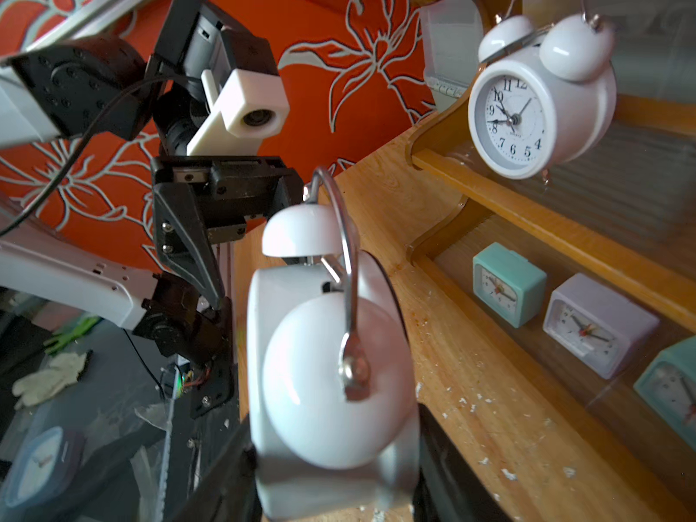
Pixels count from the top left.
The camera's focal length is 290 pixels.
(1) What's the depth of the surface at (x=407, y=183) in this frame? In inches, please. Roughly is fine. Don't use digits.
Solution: Twenty-two inches
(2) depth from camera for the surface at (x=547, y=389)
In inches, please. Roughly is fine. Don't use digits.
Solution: Eleven inches
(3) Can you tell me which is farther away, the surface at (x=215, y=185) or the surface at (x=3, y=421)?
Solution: The surface at (x=3, y=421)
